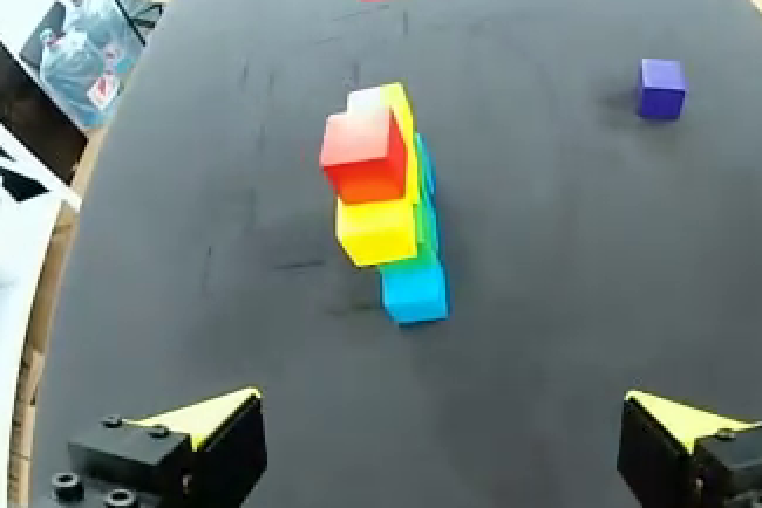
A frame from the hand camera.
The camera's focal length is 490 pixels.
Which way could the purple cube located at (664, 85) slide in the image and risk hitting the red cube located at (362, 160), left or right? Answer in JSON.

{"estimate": "left"}

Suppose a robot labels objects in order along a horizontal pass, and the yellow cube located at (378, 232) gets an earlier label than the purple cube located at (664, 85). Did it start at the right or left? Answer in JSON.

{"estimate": "left"}

